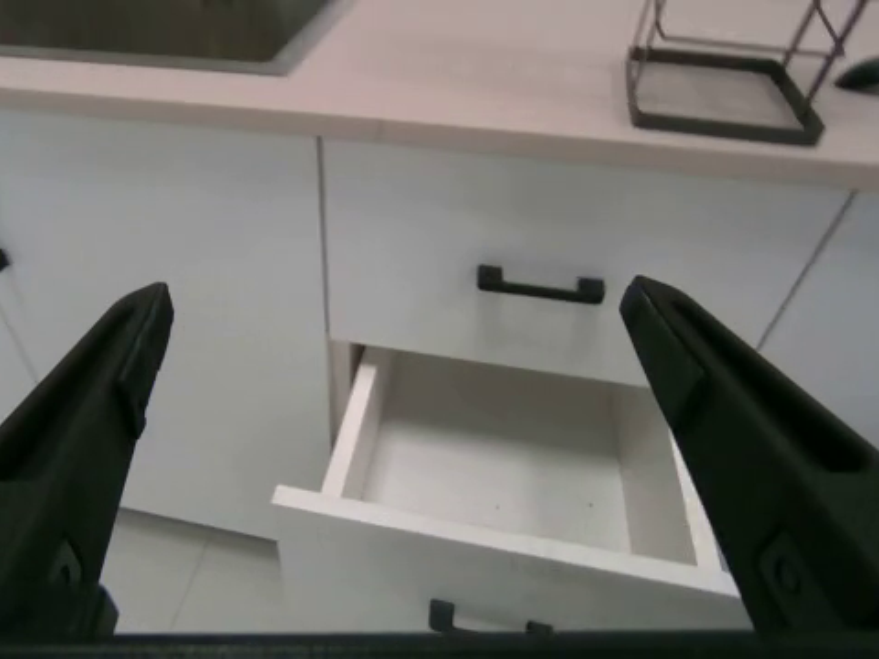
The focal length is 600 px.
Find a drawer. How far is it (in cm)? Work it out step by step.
Pixel: (436, 213)
Opposite edges: (326, 246), (787, 292)
Size in pixels = sqrt((787 - 326)^2 + (292 - 246)^2) = 463 px
Actual size: about 35.5 cm
Depth = focal length * actual size / size in pixels = 600 * 35.5 / 463 = 46.0 cm
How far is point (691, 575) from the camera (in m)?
0.436
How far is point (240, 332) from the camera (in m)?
0.607
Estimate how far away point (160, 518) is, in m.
1.012
